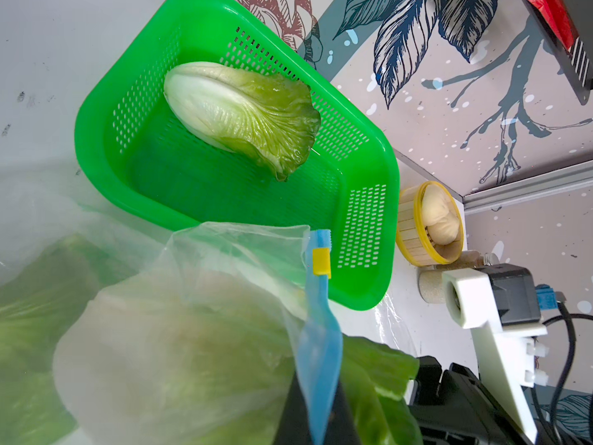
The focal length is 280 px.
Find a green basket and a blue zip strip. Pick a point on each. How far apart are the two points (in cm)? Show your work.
Green basket: pixel (99, 128), depth ≈ 22.4 cm
Blue zip strip: pixel (319, 359), depth ≈ 8.5 cm
Gap across the image ≈ 19.8 cm
Depth gap = 22.4 - 8.5 = 13.9 cm
Distance = √(gap across the image² + depth gap²) = √(19.8² + 13.9²) = 24.2 cm
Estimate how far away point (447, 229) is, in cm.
58.3
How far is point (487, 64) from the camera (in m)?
0.502
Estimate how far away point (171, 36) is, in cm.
29.5
